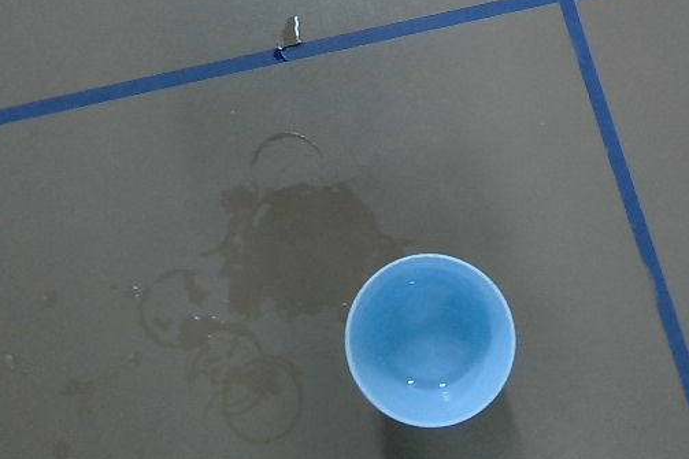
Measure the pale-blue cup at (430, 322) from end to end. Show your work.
Real span ≈ 7.7 cm
Opposite edges: (430, 254), (430, 426)
Span in the image = 426 - 254 = 172 px
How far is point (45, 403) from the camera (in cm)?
35.4
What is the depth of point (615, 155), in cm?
39.5
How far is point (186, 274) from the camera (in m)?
0.371
